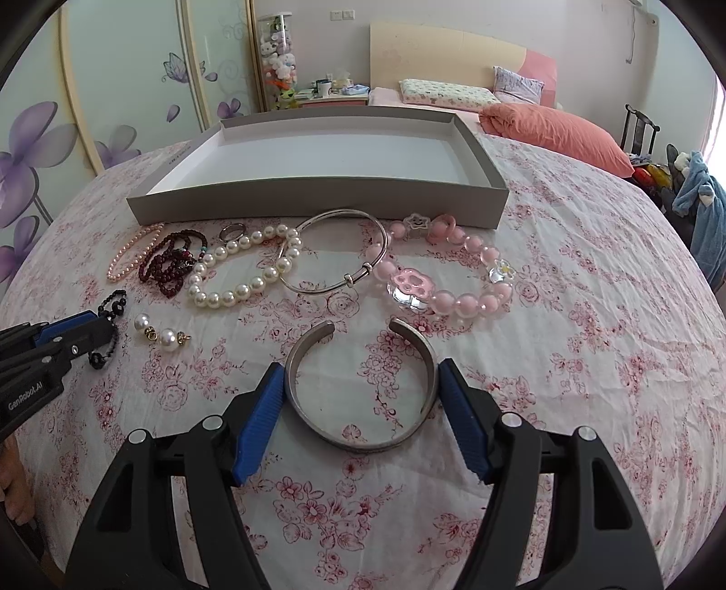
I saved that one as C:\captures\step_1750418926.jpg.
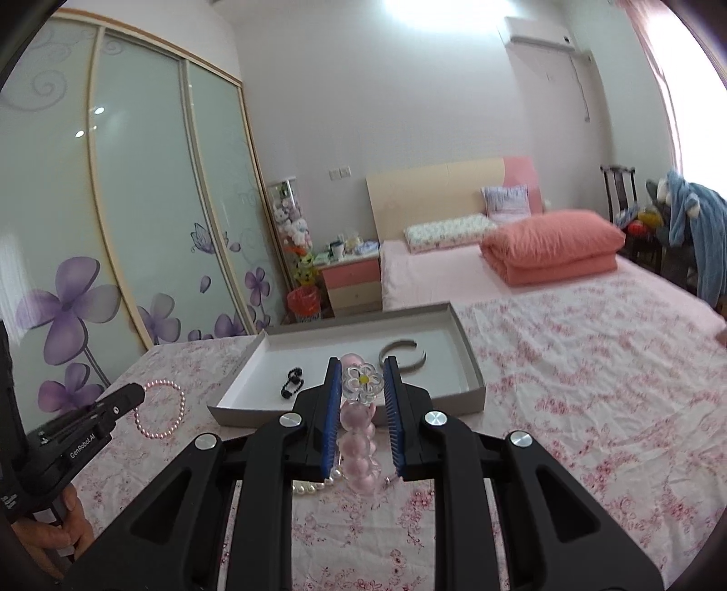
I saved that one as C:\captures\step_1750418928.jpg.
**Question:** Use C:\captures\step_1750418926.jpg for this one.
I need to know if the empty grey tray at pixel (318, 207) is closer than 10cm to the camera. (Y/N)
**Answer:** N.

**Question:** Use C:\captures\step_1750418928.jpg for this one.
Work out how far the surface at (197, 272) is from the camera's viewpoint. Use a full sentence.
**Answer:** The estimated depth of the surface at (197, 272) from the camera is 133.8cm.

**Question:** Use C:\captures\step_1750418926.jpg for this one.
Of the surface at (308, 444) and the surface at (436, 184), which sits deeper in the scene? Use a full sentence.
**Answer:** Out of the surface at (308, 444) and the surface at (436, 184), the one further from the camera is the surface at (436, 184).

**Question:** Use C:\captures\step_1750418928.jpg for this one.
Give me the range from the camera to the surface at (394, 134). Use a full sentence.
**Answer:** Along the camera's viewing axis, the surface at (394, 134) is 201.6cm out.

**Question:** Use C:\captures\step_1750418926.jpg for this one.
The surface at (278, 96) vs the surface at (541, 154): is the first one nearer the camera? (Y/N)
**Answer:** N.

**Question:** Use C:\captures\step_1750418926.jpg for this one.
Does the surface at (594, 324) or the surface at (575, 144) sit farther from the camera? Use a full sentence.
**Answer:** Between the surface at (594, 324) and the surface at (575, 144), the greater distance from the camera belongs to the surface at (575, 144).

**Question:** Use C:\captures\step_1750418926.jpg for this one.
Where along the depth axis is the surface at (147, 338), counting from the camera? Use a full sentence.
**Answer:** The surface at (147, 338) appears at a camera distance of 13.4cm.

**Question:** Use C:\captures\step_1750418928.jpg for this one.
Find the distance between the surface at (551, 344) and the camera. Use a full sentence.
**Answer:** The z-distance from the camera to the surface at (551, 344) is 31.2cm.

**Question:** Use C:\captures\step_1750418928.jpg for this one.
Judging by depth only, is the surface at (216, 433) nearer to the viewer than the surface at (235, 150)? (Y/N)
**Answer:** Y.

